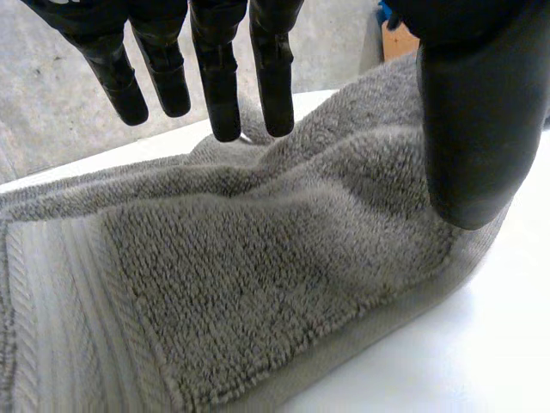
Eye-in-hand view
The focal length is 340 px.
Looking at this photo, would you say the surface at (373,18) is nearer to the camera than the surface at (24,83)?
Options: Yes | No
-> No
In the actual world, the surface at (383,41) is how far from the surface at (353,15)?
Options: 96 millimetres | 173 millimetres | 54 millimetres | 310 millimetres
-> 173 millimetres
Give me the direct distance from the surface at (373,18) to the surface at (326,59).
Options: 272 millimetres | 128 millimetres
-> 272 millimetres
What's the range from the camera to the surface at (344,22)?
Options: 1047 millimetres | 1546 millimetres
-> 1047 millimetres
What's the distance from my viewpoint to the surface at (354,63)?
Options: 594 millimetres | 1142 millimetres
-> 1142 millimetres
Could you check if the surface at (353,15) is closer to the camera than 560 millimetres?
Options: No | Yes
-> No
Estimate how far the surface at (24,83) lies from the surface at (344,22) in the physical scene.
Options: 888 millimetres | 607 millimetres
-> 888 millimetres
